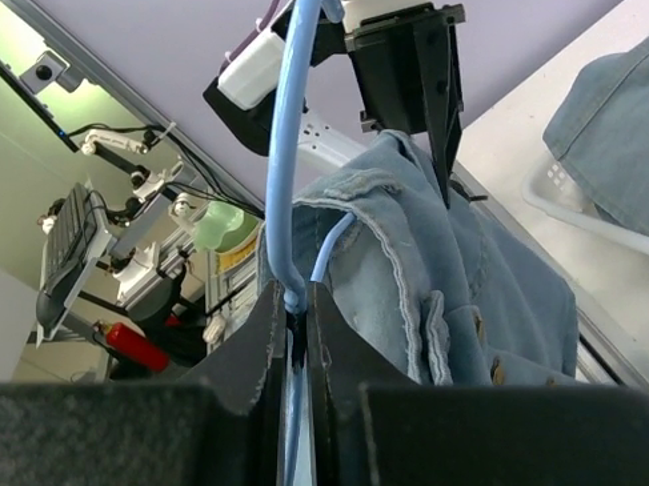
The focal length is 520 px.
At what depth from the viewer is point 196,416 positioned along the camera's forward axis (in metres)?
0.033

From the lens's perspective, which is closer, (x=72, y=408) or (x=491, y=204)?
(x=72, y=408)

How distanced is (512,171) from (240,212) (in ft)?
1.965

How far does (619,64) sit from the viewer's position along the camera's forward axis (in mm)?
524

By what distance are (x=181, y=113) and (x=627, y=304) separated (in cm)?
69.7

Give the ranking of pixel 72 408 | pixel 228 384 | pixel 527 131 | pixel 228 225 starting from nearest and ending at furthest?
pixel 72 408 < pixel 228 384 < pixel 527 131 < pixel 228 225

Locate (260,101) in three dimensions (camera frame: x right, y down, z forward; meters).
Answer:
(-0.083, -0.182, 0.662)

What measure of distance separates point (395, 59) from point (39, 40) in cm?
70.3

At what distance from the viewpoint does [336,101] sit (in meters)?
0.930

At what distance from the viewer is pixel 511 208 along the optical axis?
0.784 m

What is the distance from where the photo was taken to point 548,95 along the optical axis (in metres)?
0.877

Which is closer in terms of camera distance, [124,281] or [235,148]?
[235,148]

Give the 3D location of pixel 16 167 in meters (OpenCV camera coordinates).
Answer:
(-1.248, -0.307, 2.041)

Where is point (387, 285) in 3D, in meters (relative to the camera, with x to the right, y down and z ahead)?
(0.027, 0.018, 0.226)

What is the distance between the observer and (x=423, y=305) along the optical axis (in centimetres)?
22.8

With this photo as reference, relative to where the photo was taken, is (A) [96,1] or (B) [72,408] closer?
(B) [72,408]

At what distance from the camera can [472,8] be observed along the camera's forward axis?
2.896 feet

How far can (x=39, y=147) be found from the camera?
6.624ft

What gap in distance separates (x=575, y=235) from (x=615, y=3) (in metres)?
0.527

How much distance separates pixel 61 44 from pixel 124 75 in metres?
0.099

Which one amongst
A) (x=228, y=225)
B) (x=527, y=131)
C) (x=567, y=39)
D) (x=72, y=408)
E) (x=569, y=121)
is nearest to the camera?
(x=72, y=408)

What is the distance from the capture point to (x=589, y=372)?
0.575 meters

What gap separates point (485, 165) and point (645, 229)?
0.372 meters
